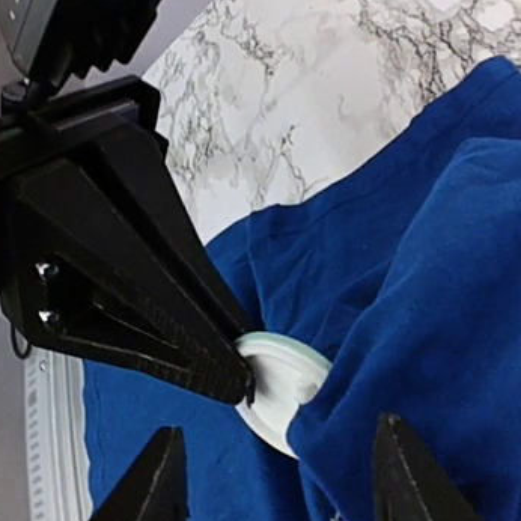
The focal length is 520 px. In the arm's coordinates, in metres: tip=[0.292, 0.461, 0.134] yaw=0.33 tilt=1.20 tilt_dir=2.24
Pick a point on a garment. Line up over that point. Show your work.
Garment: at (499, 294)
Spot straight below the gripper: (335, 454)
Offset right in the picture: about 0.041 m
Offset up in the picture: about 0.031 m
Picture right, in the arm's axes = (cos(yaw), sin(yaw)) = (cos(0.33), sin(0.33)) = (0.946, 0.324)
Picture up, in the arm's axes = (-sin(yaw), cos(yaw)) = (-0.324, 0.946)
Move = offset right * picture right + offset up * picture up = 0.041 * (0.946, 0.324) + 0.031 * (-0.324, 0.946) = (0.029, 0.043) m
Target = tip + move = (0.292, 0.461) + (0.029, 0.043) = (0.321, 0.504) m
Distance to move = sqrt(0.029^2 + 0.043^2) = 0.052 m
Lined up to begin with (within 0.02 m)? 0.052 >= 0.02, so no
